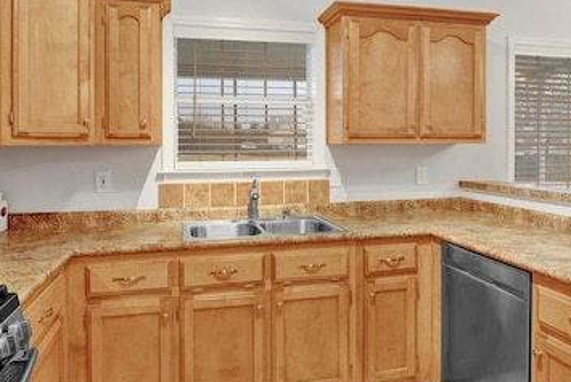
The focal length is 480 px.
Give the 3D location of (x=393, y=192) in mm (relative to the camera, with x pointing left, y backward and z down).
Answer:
(-742, -3272, 5)

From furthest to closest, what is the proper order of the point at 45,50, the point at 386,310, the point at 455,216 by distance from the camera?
the point at 455,216 > the point at 386,310 > the point at 45,50

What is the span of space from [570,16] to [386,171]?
195 centimetres

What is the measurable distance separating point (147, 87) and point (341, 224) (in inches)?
52.5

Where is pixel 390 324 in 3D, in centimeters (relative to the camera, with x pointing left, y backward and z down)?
(-56, -259, 70)

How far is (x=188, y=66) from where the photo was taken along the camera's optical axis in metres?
2.95

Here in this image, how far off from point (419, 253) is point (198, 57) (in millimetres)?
1760

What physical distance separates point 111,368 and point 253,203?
1130 millimetres

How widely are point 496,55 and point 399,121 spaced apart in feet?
3.83

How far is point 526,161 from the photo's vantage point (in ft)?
11.8

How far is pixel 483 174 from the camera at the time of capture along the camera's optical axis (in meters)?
3.46

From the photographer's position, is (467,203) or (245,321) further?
(467,203)

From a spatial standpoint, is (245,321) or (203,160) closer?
(245,321)

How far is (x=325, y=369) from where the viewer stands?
2.52 metres

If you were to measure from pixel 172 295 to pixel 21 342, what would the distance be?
3.23ft

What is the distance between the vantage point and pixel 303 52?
3121 millimetres

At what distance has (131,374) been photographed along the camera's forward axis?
2.30 m

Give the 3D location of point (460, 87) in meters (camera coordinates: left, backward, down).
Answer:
(-1.11, -2.95, -0.65)

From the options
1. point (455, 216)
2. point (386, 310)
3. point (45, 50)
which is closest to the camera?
point (45, 50)

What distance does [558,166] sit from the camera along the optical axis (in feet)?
12.0

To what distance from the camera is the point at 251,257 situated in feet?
7.77

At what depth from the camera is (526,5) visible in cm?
344
